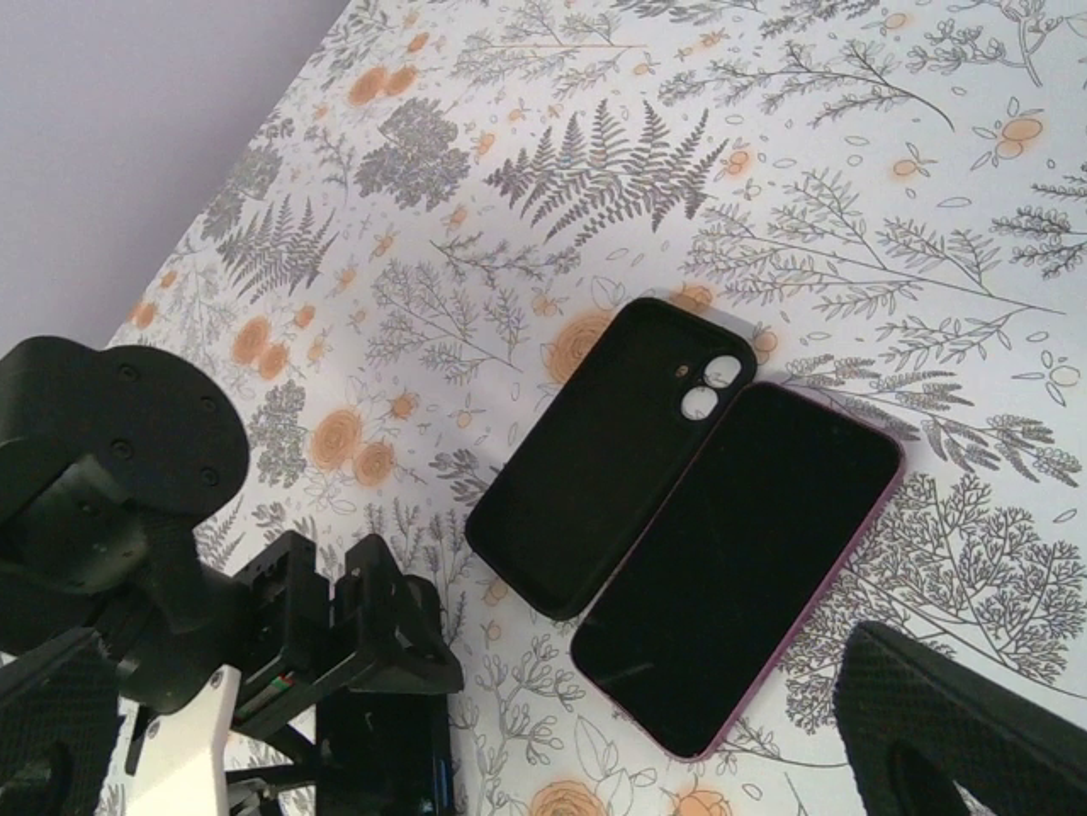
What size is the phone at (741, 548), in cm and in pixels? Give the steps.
True span ~ 14.5 cm
Endpoints: (629, 714), (836, 411)
Apparent span = sqrt((836 - 629)**2 + (714 - 411)**2) = 367 px
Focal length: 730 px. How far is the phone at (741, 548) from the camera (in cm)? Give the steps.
Distance from the camera = focal length * true span / apparent span = 730 * 14.5 / 367 = 28.8 cm
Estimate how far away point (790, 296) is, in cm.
32.7
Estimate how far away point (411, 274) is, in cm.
48.1
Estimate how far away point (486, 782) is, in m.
0.318
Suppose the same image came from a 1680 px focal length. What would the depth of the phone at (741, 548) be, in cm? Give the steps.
Distance from the camera = focal length * true span / apparent span = 1680 * 14.5 / 367 = 66.4 cm
